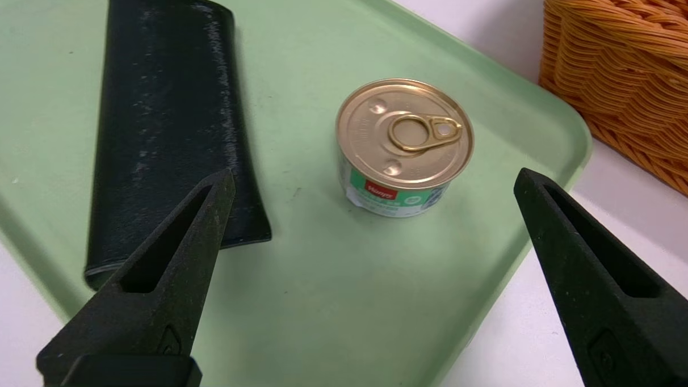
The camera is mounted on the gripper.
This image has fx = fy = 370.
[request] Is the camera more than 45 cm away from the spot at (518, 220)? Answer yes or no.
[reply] No
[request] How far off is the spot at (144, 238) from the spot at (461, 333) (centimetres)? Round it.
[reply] 14 cm
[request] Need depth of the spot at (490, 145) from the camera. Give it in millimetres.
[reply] 222 mm
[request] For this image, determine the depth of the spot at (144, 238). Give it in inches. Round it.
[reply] 5 in
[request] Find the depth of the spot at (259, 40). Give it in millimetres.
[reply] 256 mm
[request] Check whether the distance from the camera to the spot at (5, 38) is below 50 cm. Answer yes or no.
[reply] Yes
